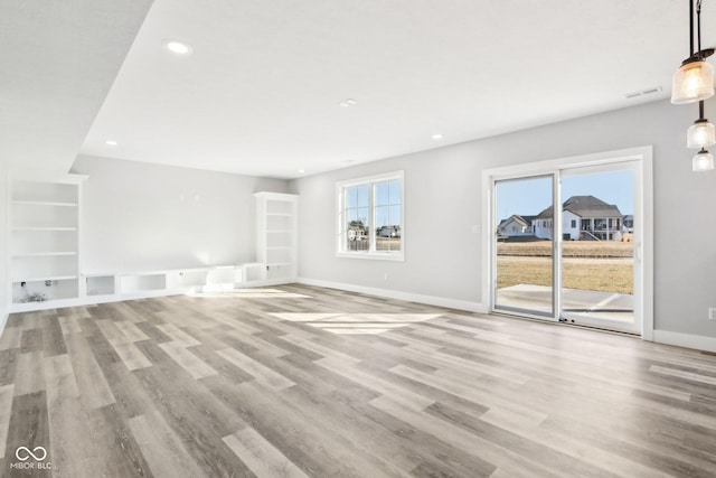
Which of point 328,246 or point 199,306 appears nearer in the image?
point 199,306

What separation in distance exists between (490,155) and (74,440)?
538 cm

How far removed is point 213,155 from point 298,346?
165 inches

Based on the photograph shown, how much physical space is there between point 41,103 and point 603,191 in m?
5.84

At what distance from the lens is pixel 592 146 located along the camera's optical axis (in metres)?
4.27

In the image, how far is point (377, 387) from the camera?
106 inches

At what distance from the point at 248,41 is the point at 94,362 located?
3127mm

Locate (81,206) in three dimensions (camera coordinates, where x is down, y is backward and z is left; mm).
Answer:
(-549, -5902, 4687)

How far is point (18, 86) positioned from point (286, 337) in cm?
311

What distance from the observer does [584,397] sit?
2.51m

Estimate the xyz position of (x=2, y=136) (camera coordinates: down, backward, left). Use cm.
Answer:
(-108, -365, 372)

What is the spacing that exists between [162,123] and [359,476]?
456 centimetres

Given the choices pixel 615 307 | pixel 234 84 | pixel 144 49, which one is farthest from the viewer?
pixel 615 307

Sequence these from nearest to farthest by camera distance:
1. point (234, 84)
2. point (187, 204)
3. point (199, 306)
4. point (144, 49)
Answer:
point (144, 49) < point (234, 84) < point (199, 306) < point (187, 204)

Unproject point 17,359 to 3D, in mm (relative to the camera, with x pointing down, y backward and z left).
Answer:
(1145, -3305, 3228)

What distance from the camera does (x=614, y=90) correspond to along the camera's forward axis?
351 cm

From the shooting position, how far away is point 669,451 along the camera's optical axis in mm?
1884

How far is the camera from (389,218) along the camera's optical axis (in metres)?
6.75

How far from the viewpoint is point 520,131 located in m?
4.89

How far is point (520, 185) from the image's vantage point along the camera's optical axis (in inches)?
199

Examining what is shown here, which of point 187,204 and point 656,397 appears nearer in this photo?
point 656,397

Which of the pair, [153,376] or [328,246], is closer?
[153,376]

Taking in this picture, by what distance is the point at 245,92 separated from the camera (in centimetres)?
352
